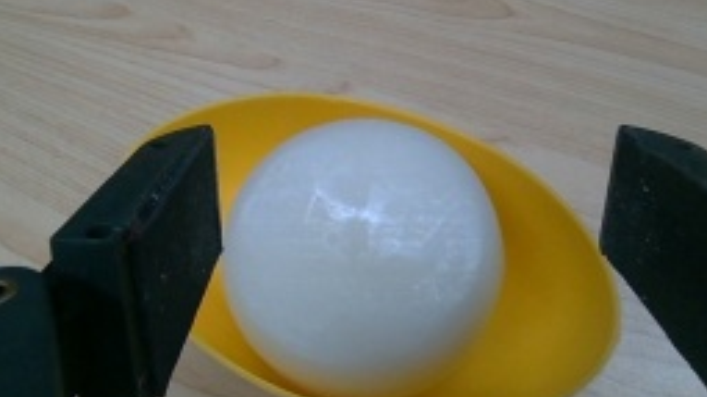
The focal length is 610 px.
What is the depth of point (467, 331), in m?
0.129
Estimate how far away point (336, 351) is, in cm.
12.3
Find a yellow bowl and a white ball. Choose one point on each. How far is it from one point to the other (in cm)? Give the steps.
Yellow bowl: at (542, 351), depth ≈ 13.6 cm
White ball: at (361, 234), depth ≈ 13.3 cm
Difference across the image ≈ 4.9 cm
Depth difference = 13.6 - 13.3 = 0.3 cm
Distance = √(difference across the image² + depth difference²) = √(4.9² + 0.3²) = 4.9 cm
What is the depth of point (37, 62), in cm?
26.8
